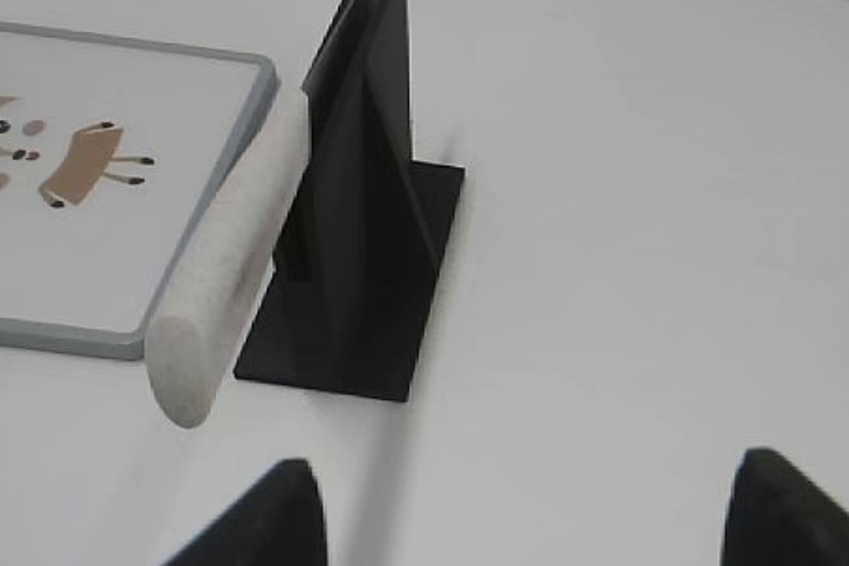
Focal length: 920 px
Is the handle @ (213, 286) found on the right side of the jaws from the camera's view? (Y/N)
N.
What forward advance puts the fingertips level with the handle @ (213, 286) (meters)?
0.139 metres.
